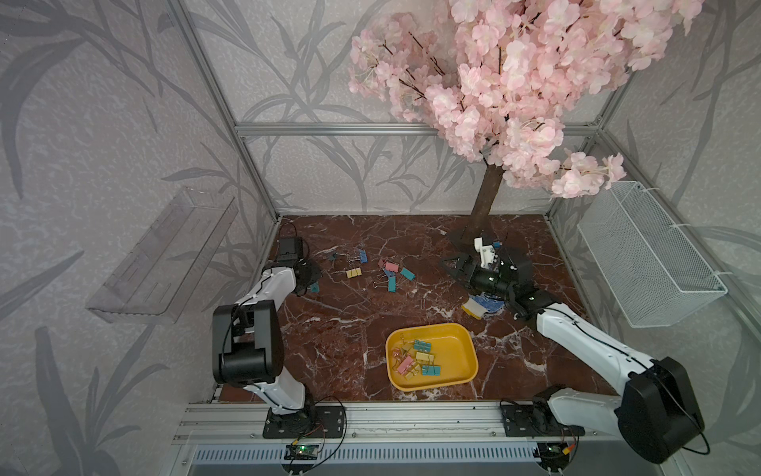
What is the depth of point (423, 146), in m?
1.042
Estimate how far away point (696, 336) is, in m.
0.672
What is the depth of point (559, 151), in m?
0.518
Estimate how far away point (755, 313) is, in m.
0.548
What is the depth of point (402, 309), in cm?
96.2
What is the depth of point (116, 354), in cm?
58.8
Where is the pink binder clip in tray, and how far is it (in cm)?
(408, 361), 82.4 cm
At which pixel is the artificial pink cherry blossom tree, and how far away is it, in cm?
(489, 83), 48.1 cm
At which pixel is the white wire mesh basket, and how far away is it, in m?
(664, 281), 0.610 m
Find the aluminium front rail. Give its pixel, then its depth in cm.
(428, 421), 76.5 cm
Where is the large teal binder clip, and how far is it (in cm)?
(404, 271), 104.3 cm
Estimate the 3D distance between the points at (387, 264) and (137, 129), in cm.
73.6
